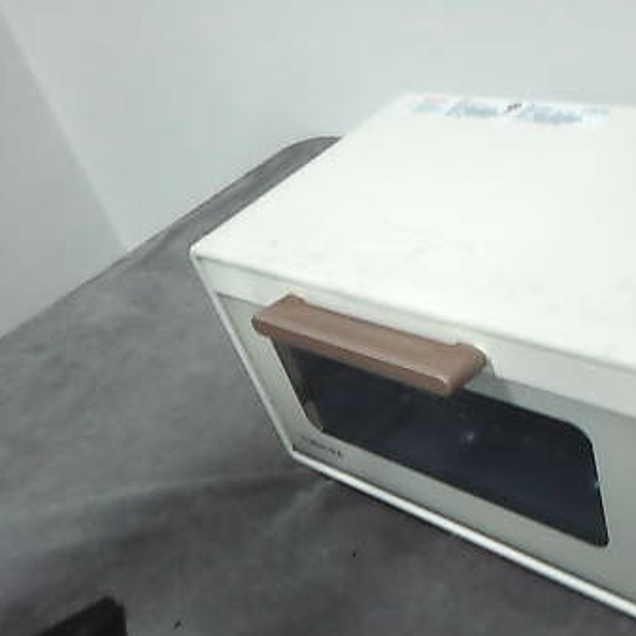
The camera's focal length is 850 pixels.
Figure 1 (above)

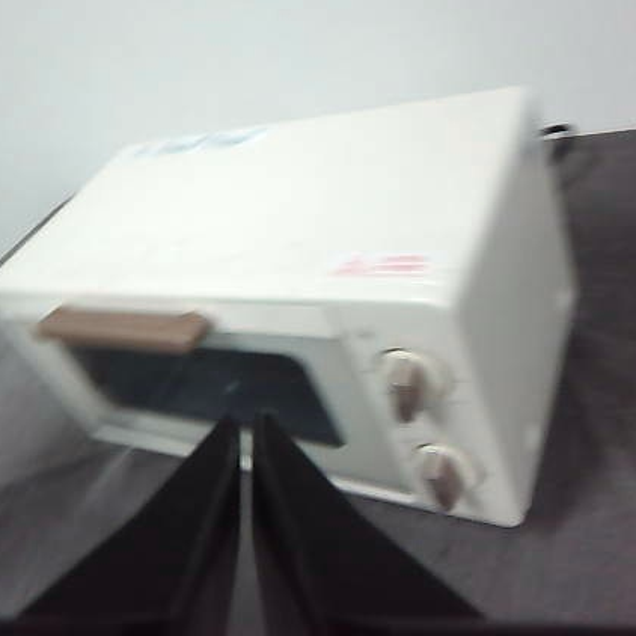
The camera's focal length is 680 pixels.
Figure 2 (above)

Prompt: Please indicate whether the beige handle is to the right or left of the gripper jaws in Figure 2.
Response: left

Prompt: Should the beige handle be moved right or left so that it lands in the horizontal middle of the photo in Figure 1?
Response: left

